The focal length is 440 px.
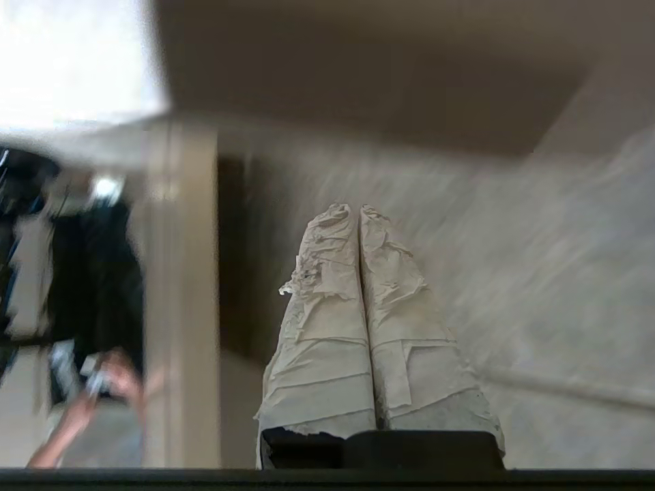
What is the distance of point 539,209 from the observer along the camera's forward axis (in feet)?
1.038

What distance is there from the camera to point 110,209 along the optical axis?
1227 mm

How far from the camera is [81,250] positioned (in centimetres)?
119.5

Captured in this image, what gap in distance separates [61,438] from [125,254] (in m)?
0.502

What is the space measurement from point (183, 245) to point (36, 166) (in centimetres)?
74.7

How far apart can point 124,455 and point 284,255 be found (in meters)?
0.948

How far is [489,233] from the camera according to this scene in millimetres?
298

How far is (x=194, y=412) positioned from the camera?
508 mm

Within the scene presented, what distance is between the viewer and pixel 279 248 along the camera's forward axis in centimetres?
54.4

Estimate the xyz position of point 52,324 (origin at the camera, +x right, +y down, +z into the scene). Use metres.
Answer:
(-0.719, 0.208, 1.121)

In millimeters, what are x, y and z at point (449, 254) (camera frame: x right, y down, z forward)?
(81, 6, 296)

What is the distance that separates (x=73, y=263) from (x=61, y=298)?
0.099 meters

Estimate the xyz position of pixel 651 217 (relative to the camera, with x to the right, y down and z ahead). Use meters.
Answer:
(0.218, -0.019, 0.298)

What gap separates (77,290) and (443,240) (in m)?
1.157

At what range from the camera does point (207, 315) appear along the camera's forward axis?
0.520 meters

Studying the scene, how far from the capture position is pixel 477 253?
29.7 centimetres

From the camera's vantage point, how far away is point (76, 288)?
116.8 centimetres

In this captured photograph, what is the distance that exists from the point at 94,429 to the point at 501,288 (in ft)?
3.956
